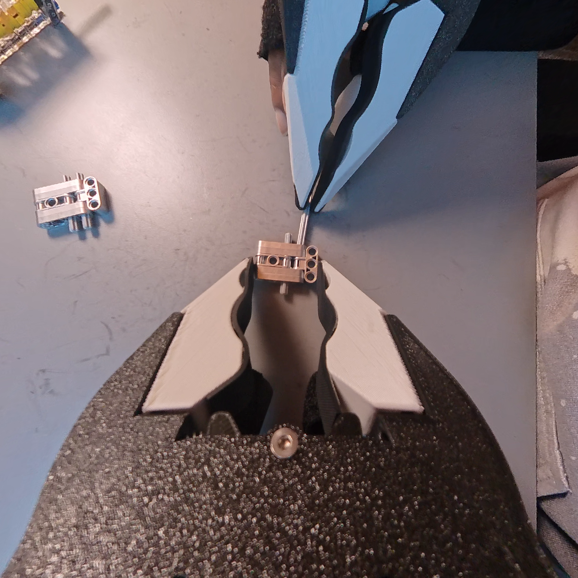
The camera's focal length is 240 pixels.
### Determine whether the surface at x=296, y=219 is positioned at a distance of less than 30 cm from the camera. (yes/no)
yes

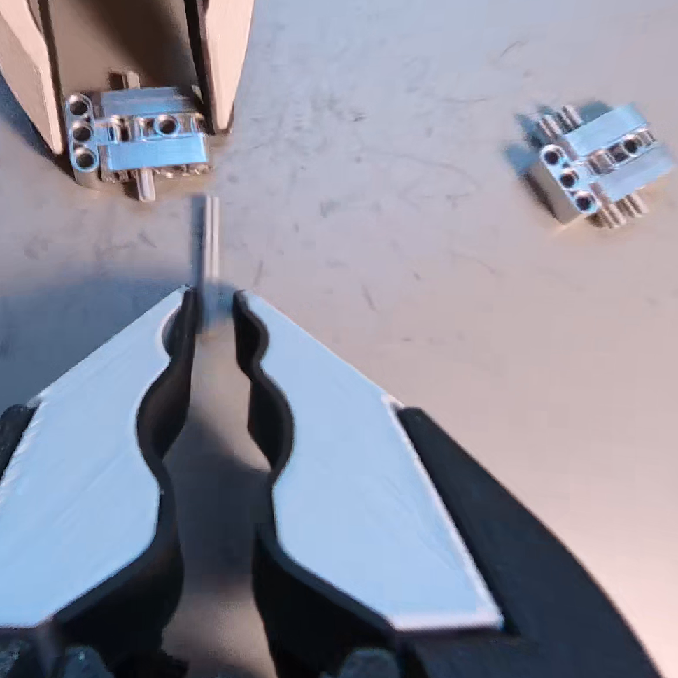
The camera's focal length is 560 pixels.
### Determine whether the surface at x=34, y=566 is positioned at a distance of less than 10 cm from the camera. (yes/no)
yes

